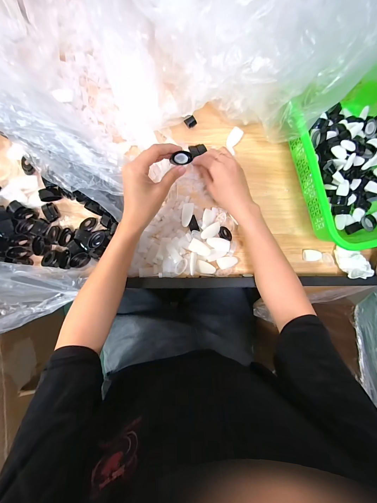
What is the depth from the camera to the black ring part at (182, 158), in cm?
32.1
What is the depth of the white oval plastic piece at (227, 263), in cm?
41.4
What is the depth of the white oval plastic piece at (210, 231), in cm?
40.4
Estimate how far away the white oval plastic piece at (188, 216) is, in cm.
39.9
